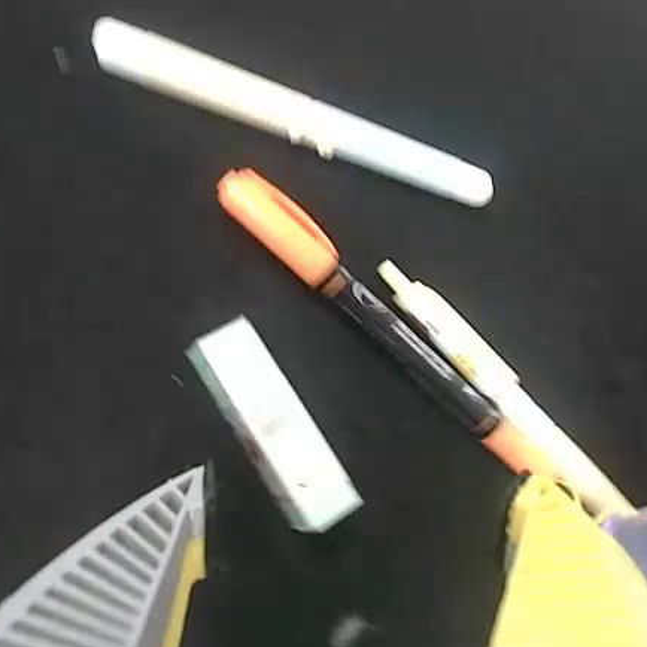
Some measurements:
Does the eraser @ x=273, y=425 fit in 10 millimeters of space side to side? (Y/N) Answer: N
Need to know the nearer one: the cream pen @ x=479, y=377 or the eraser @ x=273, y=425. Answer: the eraser
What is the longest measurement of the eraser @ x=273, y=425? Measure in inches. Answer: 2.5 inches
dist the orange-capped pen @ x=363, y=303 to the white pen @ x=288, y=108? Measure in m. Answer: 0.070 meters
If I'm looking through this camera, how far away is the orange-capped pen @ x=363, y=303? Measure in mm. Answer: 216 millimeters
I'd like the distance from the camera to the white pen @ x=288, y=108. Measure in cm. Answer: 22.5 centimeters
